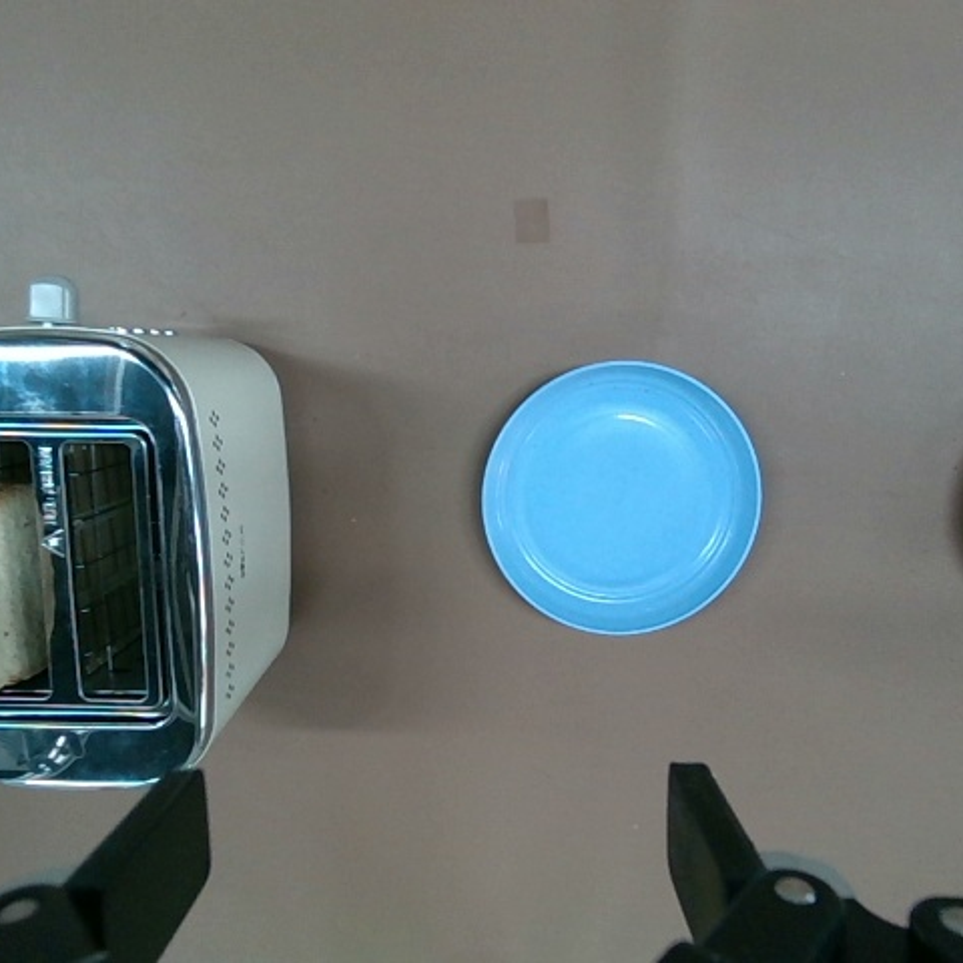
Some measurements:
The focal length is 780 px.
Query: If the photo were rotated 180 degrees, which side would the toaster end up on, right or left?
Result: right
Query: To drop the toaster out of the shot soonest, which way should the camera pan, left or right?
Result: right
